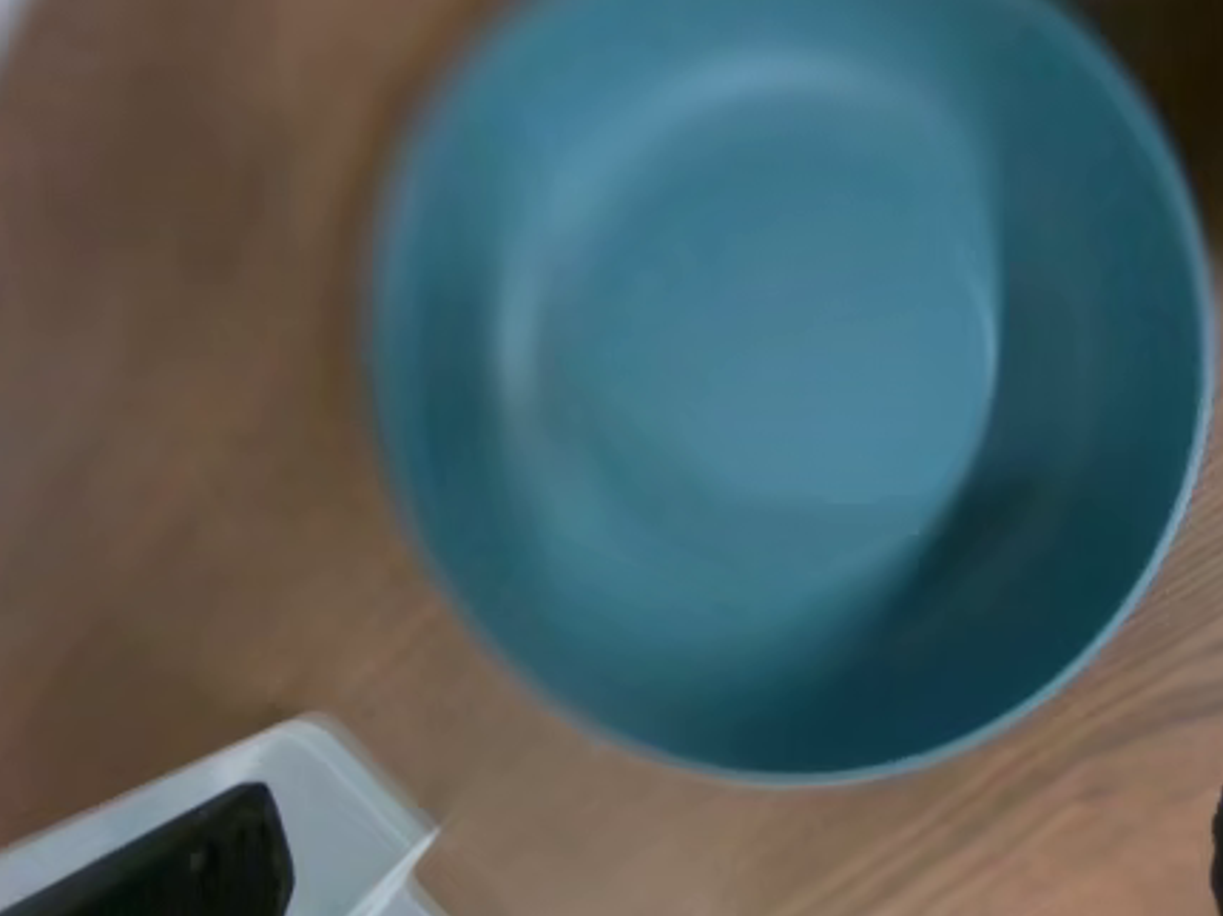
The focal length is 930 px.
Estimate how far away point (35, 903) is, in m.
0.071
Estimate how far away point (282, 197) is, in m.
0.292
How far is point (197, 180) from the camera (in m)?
0.299
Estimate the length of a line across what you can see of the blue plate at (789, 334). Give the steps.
Actual size ≈ 20.6 cm
Opposite edges: (376, 385), (1210, 385)
Size in the image = 1210 − 376 = 834 px
